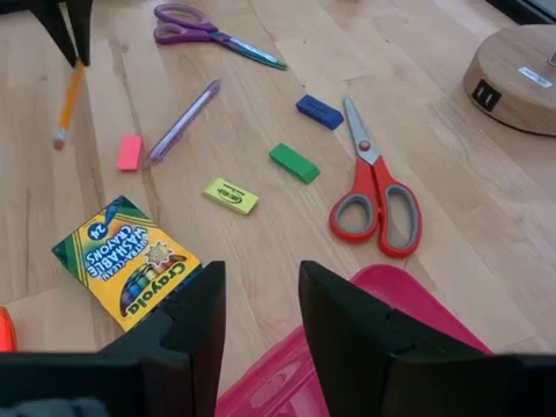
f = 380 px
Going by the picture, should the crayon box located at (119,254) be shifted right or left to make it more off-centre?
Left.
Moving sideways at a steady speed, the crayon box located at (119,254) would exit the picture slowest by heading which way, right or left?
Right.
